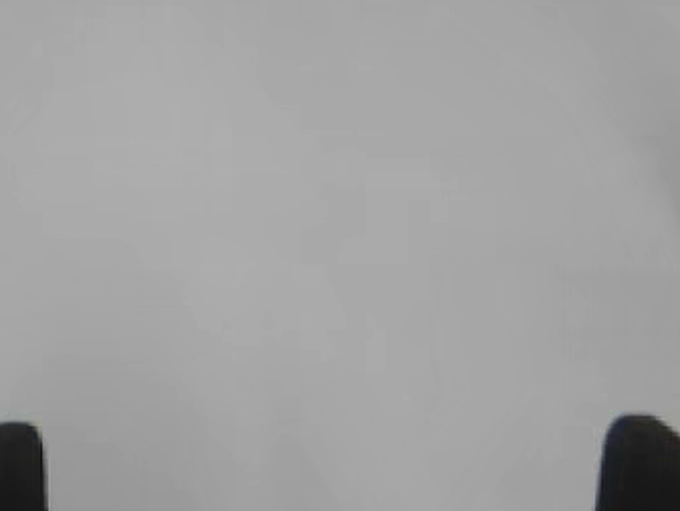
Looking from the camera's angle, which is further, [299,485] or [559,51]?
[559,51]

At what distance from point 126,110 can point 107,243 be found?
76 millimetres

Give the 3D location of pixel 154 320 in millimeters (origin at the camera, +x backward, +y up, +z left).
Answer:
(-321, -21, 60)

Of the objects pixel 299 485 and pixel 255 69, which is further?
pixel 255 69

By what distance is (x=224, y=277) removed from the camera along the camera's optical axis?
1.094ft

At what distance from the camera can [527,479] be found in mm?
280

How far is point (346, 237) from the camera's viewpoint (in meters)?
0.345

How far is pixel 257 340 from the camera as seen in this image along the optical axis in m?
0.315

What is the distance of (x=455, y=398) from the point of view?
298mm

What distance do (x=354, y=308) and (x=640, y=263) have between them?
0.314ft

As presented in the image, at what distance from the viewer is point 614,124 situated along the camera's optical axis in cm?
38.1

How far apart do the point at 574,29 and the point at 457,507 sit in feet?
0.765

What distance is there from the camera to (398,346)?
31.2 centimetres

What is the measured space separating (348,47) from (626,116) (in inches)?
4.65

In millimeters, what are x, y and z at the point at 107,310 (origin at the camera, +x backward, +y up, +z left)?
(-325, -18, 76)

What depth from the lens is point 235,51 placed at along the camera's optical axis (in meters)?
0.422

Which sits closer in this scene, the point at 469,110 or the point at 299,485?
the point at 299,485

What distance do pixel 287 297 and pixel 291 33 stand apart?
0.499 ft

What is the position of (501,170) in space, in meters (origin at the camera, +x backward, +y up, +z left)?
(-0.365, 0.031, -0.059)

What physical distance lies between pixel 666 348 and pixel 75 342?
0.183 m

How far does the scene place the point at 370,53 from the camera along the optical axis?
1.370 ft
